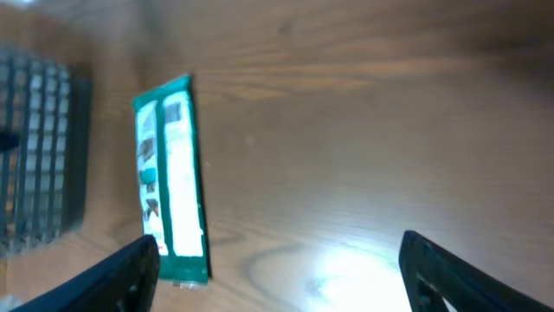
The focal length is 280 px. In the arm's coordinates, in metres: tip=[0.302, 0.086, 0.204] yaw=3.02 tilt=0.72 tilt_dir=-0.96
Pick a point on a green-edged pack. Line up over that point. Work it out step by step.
Green-edged pack: at (168, 152)
Going straight down, the gripper lands at: (385, 205)
Error right in the image ≈ -0.305 m
Error up in the image ≈ 0.063 m
Image right, in the arm's axes = (cos(yaw), sin(yaw)) = (cos(3.02), sin(3.02)) = (-0.993, 0.121)
Image up, in the arm's axes = (-sin(yaw), cos(yaw)) = (-0.121, -0.993)
Move = error right × image right + error up × image up = -0.305 × (-0.993, 0.121) + 0.063 × (-0.121, -0.993) = (0.295, -0.099) m
New position = tip + move = (0.302, 0.086) + (0.295, -0.099) = (0.597, -0.013) m
Length of the move = √(0.295² + (-0.099)²) = 0.311 m
Lined up already (within 0.02 m)? 0.311 ≥ 0.02, so no
